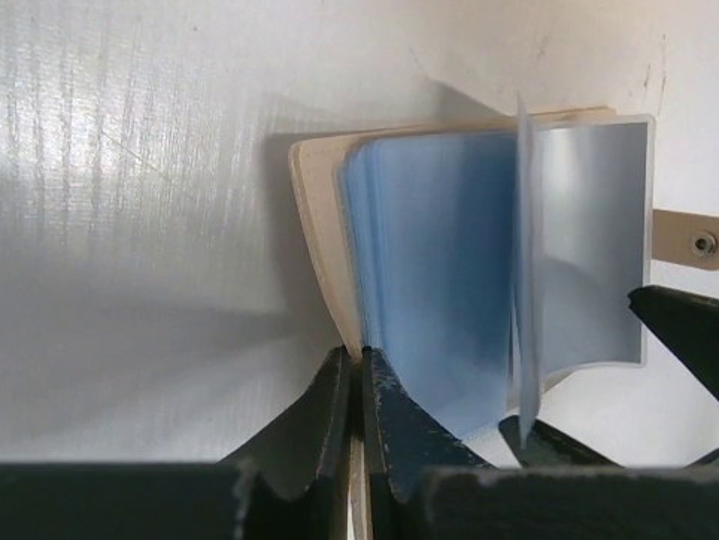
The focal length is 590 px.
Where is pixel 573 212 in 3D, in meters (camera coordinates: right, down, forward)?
(0.075, -0.020, 0.204)

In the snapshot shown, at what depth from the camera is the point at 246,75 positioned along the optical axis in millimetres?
125

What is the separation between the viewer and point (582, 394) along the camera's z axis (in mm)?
278

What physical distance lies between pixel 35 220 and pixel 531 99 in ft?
0.498

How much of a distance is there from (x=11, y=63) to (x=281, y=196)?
0.193ft

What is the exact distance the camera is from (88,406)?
11.9 centimetres

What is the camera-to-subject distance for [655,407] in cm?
35.6

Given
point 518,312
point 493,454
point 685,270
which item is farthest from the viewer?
point 685,270

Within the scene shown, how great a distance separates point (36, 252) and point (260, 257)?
0.156 ft

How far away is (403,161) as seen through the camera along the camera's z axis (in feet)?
0.506

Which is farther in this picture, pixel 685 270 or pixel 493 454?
pixel 685 270

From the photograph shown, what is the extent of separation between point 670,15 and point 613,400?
0.609ft

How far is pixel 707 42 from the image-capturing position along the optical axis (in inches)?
10.63

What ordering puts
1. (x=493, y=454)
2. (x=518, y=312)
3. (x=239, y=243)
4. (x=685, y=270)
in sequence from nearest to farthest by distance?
(x=239, y=243) < (x=518, y=312) < (x=493, y=454) < (x=685, y=270)

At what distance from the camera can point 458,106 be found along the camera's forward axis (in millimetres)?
170

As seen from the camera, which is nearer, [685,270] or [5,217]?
[5,217]

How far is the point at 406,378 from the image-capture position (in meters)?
0.166

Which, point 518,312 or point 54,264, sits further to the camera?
point 518,312

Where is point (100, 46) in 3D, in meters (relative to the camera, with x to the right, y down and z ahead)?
(-0.046, -0.040, 0.106)

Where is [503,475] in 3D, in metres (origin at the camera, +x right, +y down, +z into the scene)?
(0.008, 0.012, 0.033)

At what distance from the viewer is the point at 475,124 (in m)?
0.177

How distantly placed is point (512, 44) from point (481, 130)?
29 millimetres

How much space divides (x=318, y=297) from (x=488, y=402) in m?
0.076
